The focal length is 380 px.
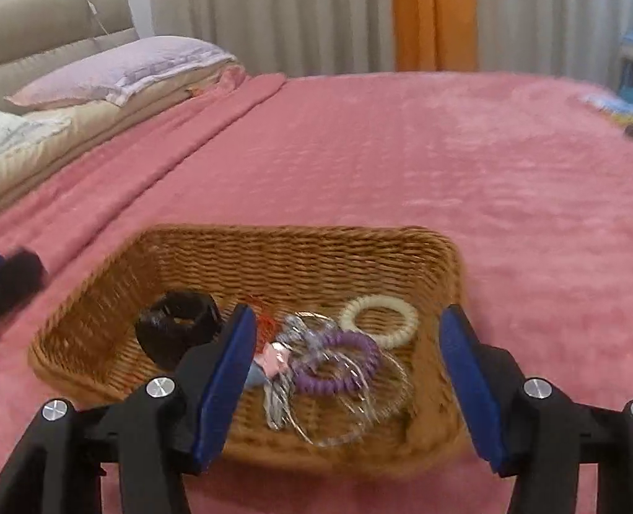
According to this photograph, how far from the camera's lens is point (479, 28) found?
1516 mm

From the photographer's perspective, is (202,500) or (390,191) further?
(390,191)

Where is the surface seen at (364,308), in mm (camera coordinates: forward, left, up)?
(283, -35, -39)

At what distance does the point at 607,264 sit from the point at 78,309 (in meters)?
0.47

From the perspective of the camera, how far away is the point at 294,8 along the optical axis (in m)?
1.63

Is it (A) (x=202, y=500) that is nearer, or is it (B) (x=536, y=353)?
(A) (x=202, y=500)

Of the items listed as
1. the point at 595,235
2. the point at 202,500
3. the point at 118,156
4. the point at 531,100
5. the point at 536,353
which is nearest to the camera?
the point at 202,500

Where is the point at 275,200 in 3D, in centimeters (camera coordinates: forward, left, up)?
(48.2, 5.3, 7.2)

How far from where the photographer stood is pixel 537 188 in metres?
0.42

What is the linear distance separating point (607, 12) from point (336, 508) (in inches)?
89.06

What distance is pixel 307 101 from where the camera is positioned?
0.95m

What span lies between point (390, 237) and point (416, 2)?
5.780 feet

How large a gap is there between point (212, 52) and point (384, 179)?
1.05 metres

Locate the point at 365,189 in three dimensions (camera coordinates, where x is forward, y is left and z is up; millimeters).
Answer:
(472, -61, 84)

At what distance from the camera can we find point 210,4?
5.596 ft

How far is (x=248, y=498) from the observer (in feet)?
0.61

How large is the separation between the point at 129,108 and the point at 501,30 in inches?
67.34

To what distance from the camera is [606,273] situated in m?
0.28

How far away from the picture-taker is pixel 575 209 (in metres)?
0.37

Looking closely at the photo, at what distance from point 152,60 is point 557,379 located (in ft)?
3.69

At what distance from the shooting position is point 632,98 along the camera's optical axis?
3.992ft

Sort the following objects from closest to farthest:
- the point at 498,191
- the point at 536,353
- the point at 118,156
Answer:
the point at 536,353, the point at 498,191, the point at 118,156

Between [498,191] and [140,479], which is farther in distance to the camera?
[498,191]
